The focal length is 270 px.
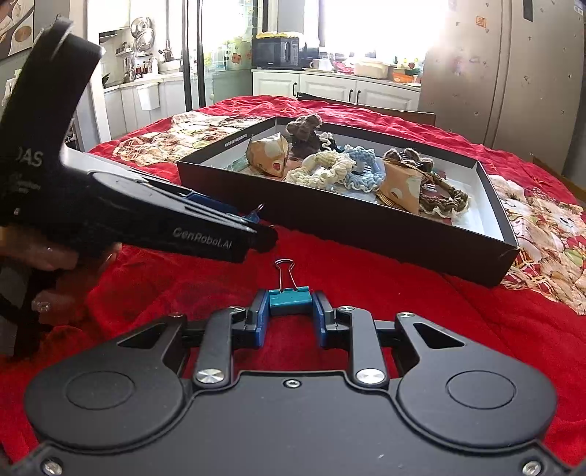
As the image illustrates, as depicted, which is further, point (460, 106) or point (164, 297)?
point (460, 106)

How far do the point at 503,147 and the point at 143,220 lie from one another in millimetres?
1523

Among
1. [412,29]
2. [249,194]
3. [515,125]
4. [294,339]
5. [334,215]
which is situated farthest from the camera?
[412,29]

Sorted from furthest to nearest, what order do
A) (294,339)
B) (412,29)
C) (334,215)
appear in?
(412,29) > (334,215) > (294,339)

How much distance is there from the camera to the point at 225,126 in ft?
1.657

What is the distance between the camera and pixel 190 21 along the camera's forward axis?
1390mm

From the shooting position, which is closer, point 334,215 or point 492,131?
point 334,215

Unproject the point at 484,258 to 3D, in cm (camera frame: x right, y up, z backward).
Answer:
(14.4, -2.1, -16.6)

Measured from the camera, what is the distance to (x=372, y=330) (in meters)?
0.079

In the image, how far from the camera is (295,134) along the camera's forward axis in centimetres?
32.8

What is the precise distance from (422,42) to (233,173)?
2161 mm

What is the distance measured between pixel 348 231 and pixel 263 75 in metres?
2.157

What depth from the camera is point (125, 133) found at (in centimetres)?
308.7

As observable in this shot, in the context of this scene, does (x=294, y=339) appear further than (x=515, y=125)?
No

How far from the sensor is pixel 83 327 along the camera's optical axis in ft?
0.445

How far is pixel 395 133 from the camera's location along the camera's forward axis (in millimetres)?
483

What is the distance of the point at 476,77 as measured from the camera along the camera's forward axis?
94.5cm

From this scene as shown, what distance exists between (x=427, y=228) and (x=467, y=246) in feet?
0.114

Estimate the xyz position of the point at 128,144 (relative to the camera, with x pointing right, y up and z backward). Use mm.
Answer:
(-310, 163, -431)

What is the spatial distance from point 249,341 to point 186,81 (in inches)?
80.35

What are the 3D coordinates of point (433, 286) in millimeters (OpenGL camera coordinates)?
(104, -41, -179)

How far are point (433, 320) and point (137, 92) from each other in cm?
352.2

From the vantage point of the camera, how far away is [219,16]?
5.262ft
